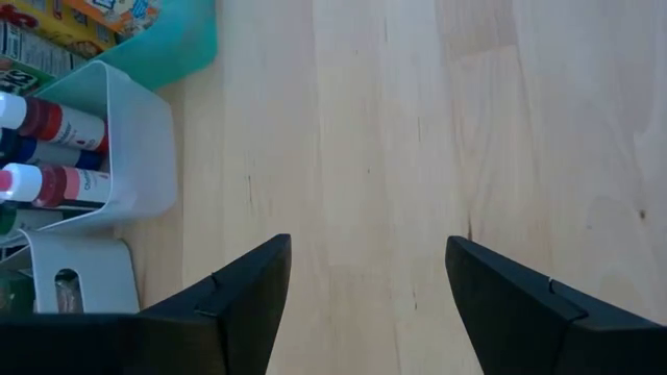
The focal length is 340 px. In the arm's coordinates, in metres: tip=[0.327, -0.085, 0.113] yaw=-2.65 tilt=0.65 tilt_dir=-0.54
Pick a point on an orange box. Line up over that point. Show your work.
Orange box: pixel (128, 16)
Going straight down, the gripper lands at: (421, 253)
Gap right in the picture ≈ -0.224 m
Gap up in the picture ≈ 0.200 m
Picture right, in the arm's axes = (cos(yaw), sin(yaw)) = (cos(-2.65), sin(-2.65)) = (-0.882, -0.472)
Picture up, in the arm's axes = (-sin(yaw), cos(yaw)) = (0.472, -0.882)
Move = gap right * picture right + gap up * picture up = -0.224 * (-0.882, -0.472) + 0.200 * (0.472, -0.882) = (0.292, -0.071) m
Target = tip + move = (0.327, -0.085) + (0.292, -0.071) = (0.619, -0.156) m
Length of the move = sqrt(0.292^2 + (-0.071)^2) = 0.301 m
Lined up before the move (within 0.02 m)? 0.301 >= 0.02, so no
